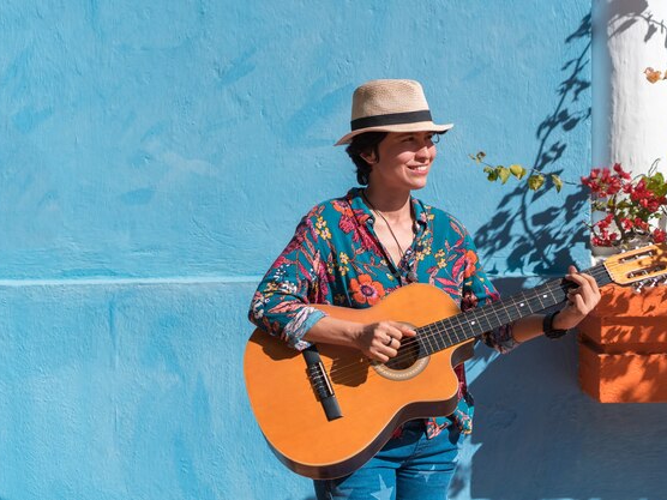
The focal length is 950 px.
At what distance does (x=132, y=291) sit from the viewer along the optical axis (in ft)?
12.1

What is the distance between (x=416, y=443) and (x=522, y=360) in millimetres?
1096

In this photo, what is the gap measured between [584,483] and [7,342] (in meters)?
2.31

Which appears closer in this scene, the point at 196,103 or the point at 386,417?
the point at 386,417

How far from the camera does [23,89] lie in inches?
147

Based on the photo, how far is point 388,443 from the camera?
2708 millimetres

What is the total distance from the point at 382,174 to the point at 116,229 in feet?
4.49

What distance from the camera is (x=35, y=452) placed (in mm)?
3737

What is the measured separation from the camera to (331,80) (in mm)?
3678

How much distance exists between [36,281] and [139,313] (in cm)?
44

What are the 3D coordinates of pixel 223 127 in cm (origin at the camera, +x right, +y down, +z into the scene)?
(-43, -48, 371)

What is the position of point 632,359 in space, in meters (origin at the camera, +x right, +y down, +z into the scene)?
(1.07, 0.39, 3.37)

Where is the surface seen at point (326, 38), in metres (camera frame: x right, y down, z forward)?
(-0.03, -0.82, 3.67)

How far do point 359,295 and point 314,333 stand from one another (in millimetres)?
192

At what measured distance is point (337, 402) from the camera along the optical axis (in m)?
2.67

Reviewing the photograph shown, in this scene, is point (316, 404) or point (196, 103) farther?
point (196, 103)

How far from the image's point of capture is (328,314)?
269 cm

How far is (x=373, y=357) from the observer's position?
8.60 ft

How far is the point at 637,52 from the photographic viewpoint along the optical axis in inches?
141

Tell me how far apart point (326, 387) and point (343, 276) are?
0.32 m

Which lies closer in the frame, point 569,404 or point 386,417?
point 386,417
